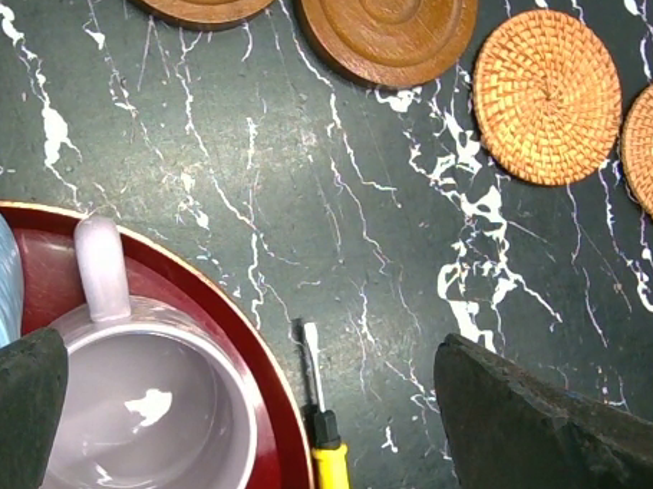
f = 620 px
Question: If the gripper moves right in the camera's view, relative to the mauve cup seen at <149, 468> is it heading away from it or toward it?
[A] toward it
[B] away from it
Answer: [B]

Question: Measured horizontally, which side edge of the photo is a shorter distance from the woven coaster seen at <546, 83>: right or left?
[A] right
[B] left
Answer: [A]

Question: If the camera image were accidentally flipped horizontally twice, which side of the gripper would the mauve cup be on, right or left?
[A] left
[B] right
Answer: [A]

